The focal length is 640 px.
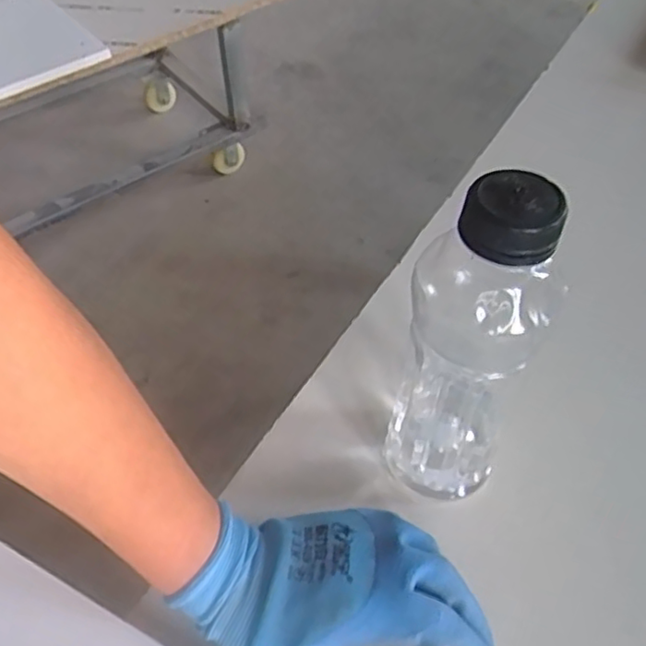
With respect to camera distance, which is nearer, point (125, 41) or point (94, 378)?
point (94, 378)

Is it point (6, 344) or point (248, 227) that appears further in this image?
point (248, 227)

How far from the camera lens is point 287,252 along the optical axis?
1598 mm

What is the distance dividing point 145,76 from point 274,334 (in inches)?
41.17

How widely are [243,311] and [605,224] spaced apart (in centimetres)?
79.4

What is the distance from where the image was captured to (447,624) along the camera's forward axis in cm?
31.5

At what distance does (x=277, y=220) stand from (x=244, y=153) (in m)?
0.28

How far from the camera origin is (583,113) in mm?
830

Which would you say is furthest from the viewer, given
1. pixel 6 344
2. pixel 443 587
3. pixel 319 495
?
pixel 319 495

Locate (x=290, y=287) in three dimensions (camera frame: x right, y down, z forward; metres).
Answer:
(-0.078, -0.085, 1.538)

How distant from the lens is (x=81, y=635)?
341 mm

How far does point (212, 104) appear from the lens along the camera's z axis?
183.6 cm

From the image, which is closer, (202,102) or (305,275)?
(305,275)

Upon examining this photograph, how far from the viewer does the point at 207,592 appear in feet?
1.07

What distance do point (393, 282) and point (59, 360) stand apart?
0.30 m

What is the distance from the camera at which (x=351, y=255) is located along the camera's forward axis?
1.64m

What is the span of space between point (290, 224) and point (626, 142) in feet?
3.25

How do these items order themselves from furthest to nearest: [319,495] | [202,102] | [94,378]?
[202,102], [319,495], [94,378]

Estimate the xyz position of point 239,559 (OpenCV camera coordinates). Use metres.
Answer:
(-0.044, 0.124, 0.338)

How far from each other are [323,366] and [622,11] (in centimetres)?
67.8

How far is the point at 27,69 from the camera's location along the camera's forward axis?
1.30 meters

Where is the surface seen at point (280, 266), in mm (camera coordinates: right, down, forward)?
(-105, -139, 1579)

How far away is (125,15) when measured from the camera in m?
1.38
